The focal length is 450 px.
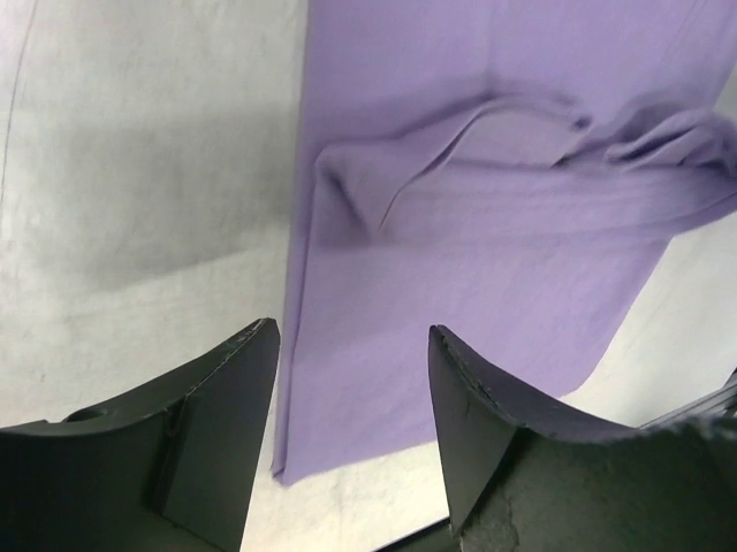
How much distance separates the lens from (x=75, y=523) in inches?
2.14

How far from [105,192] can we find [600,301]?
1.012ft

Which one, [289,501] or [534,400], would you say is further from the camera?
[289,501]

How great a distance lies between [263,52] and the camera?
14.2 cm

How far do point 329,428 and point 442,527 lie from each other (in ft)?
0.706

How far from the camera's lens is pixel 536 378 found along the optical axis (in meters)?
0.332

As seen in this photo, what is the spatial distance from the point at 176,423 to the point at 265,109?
11.2cm

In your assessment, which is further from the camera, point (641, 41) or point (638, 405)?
point (638, 405)

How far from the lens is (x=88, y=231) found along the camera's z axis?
5.71 inches

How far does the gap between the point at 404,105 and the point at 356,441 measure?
7.54 inches

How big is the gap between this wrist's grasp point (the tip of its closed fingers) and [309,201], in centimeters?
5.8

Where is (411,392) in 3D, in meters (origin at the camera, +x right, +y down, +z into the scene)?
(0.028, 0.068, 0.273)

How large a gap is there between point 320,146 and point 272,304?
69mm

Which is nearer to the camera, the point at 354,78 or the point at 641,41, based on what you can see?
the point at 354,78

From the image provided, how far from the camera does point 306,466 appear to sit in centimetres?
26.2

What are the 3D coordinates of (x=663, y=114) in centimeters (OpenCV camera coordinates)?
(16.7, -9.2, 25.0)

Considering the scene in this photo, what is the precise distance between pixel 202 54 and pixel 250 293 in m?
0.090

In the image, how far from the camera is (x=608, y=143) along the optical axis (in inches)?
9.45

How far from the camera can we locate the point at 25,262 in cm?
14.1

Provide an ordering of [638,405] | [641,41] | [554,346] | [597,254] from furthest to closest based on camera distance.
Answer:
[638,405] > [554,346] > [597,254] > [641,41]

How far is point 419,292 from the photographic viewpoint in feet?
0.763

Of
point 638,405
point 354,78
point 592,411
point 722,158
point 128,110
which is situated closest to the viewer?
point 128,110

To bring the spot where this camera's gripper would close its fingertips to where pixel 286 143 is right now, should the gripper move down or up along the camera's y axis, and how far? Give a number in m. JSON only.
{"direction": "up", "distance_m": 0.066}

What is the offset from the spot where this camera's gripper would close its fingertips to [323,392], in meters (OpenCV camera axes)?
(-0.017, 0.042, 0.087)

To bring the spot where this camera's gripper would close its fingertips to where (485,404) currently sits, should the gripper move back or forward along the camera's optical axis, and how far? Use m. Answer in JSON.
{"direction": "back", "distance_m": 0.068}

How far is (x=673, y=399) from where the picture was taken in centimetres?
51.1

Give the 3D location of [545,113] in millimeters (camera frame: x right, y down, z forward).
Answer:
(83, -76, 206)
